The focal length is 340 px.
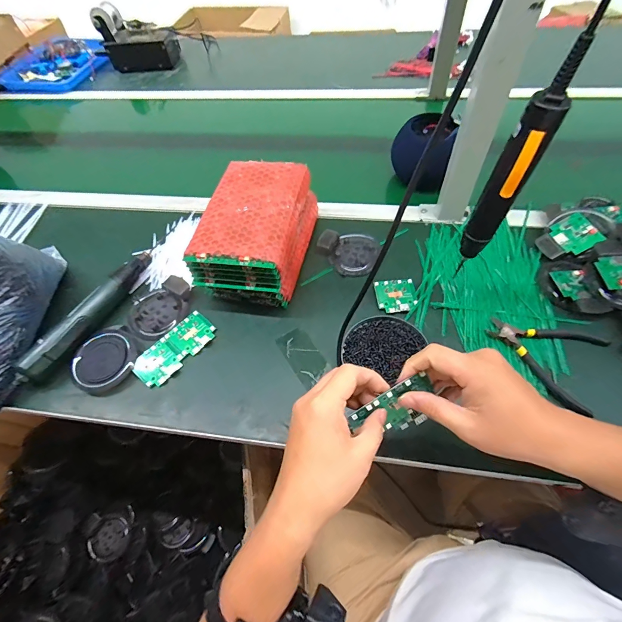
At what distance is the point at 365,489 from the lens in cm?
59.6

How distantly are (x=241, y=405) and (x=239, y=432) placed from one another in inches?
1.42

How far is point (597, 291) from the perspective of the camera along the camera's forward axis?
0.466 metres

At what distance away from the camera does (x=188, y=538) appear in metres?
0.781

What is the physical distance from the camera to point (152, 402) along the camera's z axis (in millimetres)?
444

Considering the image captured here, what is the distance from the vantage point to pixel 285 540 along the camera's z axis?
0.807ft

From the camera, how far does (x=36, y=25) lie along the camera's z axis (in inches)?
43.26

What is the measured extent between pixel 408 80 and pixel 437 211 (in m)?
0.530

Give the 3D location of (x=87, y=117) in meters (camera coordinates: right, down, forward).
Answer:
(-0.722, -0.625, 1.106)

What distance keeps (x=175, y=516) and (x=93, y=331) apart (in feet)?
1.783

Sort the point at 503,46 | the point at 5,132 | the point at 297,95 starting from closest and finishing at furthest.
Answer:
the point at 503,46
the point at 297,95
the point at 5,132

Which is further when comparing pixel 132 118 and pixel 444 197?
pixel 132 118

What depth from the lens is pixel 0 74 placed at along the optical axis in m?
1.027

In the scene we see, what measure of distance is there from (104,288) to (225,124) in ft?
2.625

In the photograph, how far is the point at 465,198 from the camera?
547 millimetres

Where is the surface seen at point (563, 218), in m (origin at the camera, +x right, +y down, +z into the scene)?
(0.398, -0.145, 0.531)

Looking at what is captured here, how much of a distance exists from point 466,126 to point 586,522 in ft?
1.622

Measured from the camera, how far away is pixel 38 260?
520 millimetres

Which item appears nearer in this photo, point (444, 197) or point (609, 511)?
point (609, 511)

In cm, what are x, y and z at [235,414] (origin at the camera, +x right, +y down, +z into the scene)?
(-9.7, 13.3, 42.9)

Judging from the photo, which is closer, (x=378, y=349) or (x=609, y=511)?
(x=609, y=511)

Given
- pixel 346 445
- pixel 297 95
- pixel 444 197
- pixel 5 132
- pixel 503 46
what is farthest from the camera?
pixel 5 132

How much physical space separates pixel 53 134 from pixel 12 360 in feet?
3.224
